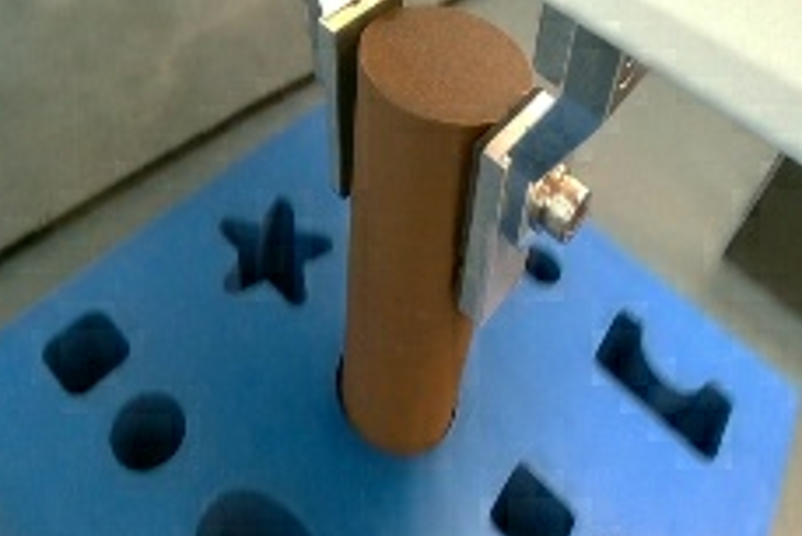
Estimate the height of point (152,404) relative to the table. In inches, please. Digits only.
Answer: 1.8
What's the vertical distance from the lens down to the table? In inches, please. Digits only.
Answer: 8.2
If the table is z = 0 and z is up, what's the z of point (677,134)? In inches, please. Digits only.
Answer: 0.0
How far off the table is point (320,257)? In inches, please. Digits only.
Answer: 1.7
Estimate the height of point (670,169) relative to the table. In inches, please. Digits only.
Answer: 0.0
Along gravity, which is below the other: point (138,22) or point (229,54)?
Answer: point (229,54)
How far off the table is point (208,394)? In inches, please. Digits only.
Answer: 2.0
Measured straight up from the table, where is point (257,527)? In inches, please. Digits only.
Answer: 1.2
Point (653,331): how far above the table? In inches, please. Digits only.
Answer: 2.0
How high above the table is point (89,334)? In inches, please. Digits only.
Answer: 1.7
